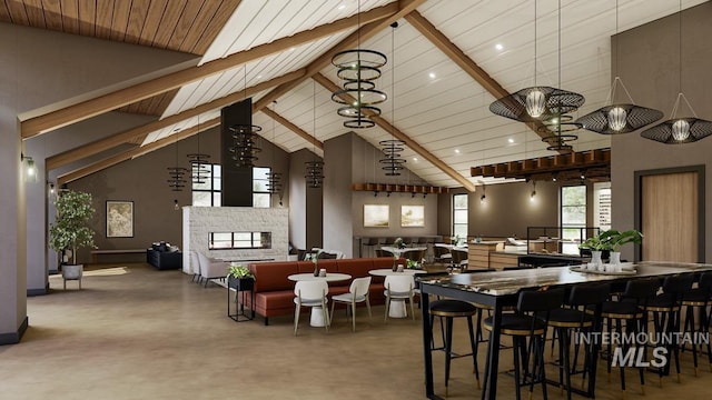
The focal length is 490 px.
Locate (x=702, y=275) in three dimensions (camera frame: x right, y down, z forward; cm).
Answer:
(332, 72, 469)

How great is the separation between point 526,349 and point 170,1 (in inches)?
175

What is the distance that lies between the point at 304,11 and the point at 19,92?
3542mm

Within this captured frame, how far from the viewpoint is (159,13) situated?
4.65 meters

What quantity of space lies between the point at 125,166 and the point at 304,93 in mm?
7009

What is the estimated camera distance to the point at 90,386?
13.9 ft

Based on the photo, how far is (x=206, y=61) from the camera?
675 centimetres

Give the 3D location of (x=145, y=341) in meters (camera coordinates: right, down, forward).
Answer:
(-2.50, 1.68, 5.80)

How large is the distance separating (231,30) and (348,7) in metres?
2.38

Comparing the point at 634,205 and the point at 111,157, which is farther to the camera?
the point at 111,157

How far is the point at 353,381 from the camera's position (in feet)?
14.3

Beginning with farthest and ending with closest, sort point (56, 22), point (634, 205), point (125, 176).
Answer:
1. point (125, 176)
2. point (634, 205)
3. point (56, 22)

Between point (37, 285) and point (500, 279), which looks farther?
point (37, 285)

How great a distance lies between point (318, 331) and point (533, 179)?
6.92m

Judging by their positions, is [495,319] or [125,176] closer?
[495,319]

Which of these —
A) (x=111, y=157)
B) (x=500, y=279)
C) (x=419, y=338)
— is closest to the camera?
(x=500, y=279)

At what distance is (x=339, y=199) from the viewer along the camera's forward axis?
52.3ft

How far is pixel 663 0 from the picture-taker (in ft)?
22.1

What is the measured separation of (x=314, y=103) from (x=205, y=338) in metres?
9.33

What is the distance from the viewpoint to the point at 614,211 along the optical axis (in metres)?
7.64

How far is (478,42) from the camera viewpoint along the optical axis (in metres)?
9.14

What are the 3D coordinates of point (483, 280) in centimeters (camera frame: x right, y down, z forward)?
(104, 66, 400)

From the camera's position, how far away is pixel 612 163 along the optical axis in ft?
25.2
